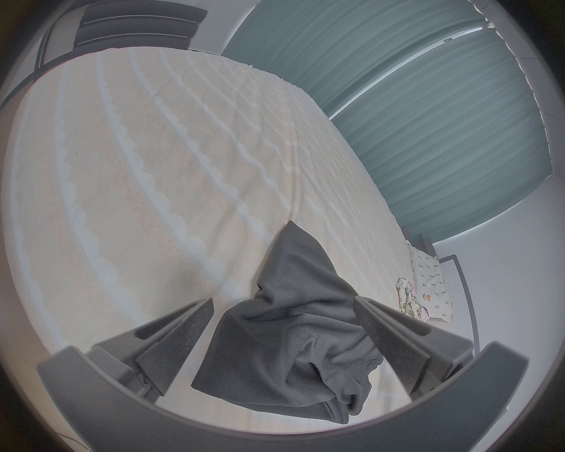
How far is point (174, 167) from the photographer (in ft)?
0.47

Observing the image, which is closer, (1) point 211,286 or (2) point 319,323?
(1) point 211,286

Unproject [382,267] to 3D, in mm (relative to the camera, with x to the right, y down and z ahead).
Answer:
(357, 144, 470)

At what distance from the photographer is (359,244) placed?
38.7cm

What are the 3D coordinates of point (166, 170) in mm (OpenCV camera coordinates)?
(-126, -61, 136)

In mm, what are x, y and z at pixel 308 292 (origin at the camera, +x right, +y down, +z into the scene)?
(30, 74, 161)

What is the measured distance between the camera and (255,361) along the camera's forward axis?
0.11 m

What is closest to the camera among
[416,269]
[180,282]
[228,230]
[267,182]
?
[180,282]

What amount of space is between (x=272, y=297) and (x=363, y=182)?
82.6 cm

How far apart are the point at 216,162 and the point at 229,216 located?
79 mm

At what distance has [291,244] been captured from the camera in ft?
0.60

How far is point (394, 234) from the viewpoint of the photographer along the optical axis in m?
0.87

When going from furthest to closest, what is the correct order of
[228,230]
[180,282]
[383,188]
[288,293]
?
[383,188], [228,230], [288,293], [180,282]

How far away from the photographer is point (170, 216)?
0.13 metres

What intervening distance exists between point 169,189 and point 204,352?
0.16m

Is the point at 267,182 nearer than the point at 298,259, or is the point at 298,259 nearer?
the point at 298,259

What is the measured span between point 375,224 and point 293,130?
501mm

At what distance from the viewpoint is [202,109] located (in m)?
0.20

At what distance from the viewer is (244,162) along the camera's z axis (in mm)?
218

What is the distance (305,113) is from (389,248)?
0.73 m

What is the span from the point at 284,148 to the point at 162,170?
0.25 metres

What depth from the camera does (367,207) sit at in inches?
23.35
